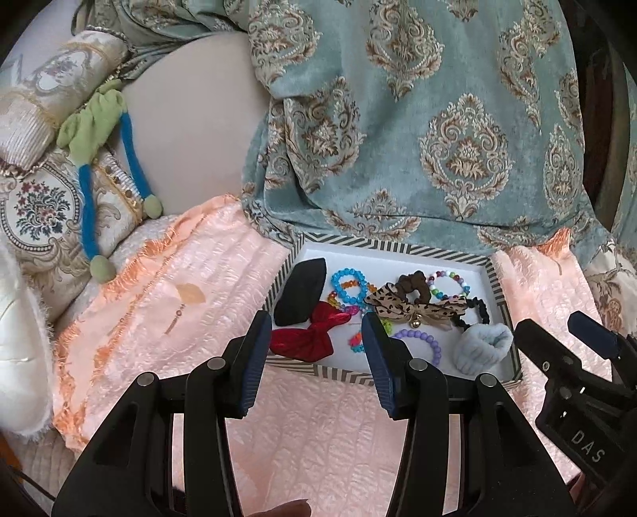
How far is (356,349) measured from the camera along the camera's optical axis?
278 millimetres

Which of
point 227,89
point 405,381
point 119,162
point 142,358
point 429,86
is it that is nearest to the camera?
point 405,381

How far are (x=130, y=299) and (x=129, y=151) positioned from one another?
50.6 cm

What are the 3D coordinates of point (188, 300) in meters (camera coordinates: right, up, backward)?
(-0.205, -0.064, -0.358)

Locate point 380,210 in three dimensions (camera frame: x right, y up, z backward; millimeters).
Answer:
(128, 98, -462)

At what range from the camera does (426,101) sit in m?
0.374

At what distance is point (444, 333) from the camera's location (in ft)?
0.930

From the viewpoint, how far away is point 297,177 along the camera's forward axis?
18.95 inches

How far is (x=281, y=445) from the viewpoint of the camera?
193 millimetres

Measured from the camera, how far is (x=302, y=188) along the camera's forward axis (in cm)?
47.5

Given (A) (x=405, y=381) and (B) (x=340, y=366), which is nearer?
(A) (x=405, y=381)

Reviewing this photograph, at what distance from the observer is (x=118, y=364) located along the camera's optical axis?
253mm

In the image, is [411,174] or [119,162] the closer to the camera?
[411,174]

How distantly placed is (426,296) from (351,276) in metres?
0.118

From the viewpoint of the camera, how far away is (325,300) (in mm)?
338

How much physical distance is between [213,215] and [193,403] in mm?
520

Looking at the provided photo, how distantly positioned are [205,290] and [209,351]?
0.141 m

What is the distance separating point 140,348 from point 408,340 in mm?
374

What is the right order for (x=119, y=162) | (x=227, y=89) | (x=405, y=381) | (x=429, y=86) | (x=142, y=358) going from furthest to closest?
(x=119, y=162) > (x=227, y=89) > (x=429, y=86) > (x=142, y=358) > (x=405, y=381)

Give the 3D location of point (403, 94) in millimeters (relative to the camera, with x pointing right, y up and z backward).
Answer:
(173, 327, -379)

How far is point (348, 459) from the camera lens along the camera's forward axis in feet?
0.587

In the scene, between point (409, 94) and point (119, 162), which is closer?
point (409, 94)

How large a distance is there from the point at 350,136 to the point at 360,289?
282 millimetres
